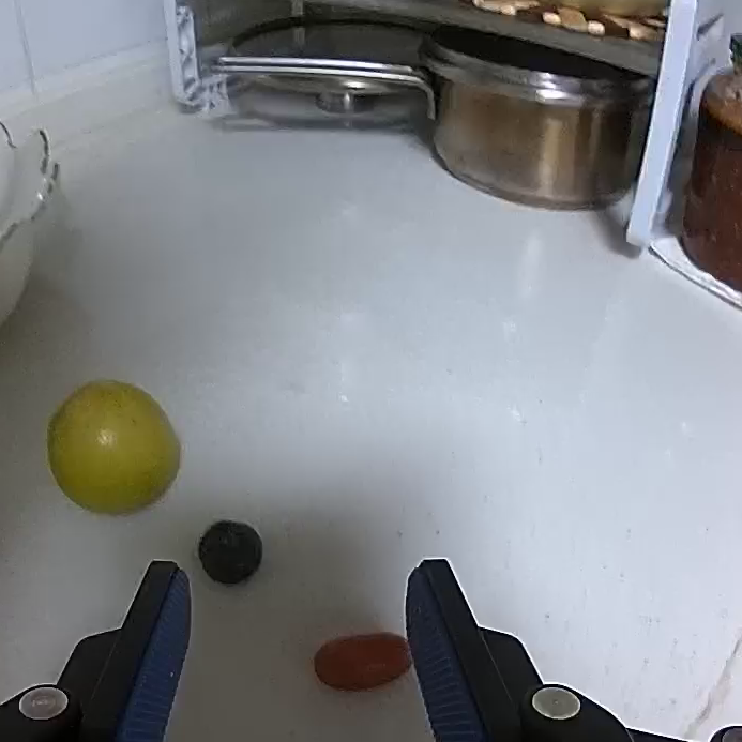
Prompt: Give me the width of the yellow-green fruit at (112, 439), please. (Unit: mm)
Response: 47 millimeters

